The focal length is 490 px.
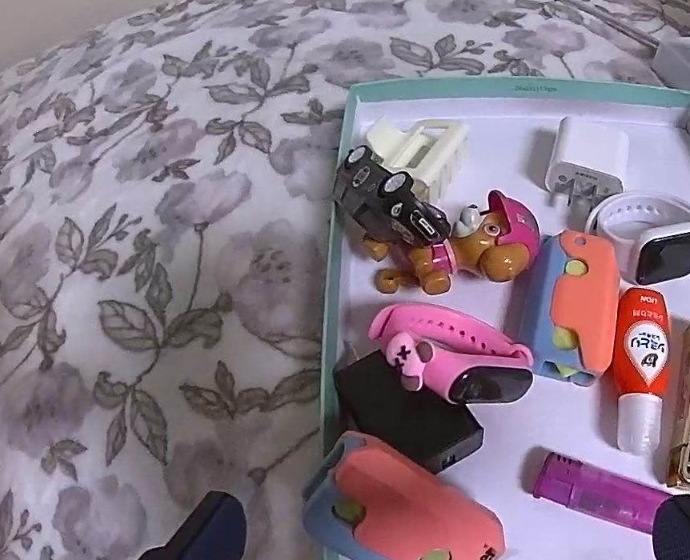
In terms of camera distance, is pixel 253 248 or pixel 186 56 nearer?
pixel 253 248

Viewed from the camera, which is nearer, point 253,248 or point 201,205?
point 253,248

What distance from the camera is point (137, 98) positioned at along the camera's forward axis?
39.9 cm

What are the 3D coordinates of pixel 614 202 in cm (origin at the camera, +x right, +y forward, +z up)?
(13.7, 22.7, 4.4)

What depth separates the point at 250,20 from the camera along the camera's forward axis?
43.5cm

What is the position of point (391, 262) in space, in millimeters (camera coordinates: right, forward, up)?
(23, 247, 9)

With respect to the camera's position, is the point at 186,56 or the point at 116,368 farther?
the point at 186,56

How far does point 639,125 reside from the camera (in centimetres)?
28.1

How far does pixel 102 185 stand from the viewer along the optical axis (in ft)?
1.13

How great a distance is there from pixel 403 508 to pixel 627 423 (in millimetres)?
103

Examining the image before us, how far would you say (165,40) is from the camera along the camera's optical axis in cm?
45.4

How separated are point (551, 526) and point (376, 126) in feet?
0.71

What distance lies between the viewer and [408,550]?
0.480 ft

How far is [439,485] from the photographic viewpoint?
15.3cm

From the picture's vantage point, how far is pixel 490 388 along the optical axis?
0.569ft

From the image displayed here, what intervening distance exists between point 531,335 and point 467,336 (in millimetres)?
28

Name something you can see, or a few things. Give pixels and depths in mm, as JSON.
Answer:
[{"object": "orange tube", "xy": [641, 365], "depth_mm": 177}, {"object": "brown toy dog", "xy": [477, 249], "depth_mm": 211}, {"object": "white plug", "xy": [585, 161], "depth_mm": 233}, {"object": "black toy car", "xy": [385, 193], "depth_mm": 194}, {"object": "white smartwatch", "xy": [657, 241], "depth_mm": 195}, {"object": "purple lighter", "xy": [597, 489], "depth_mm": 163}]

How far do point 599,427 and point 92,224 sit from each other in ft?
1.12
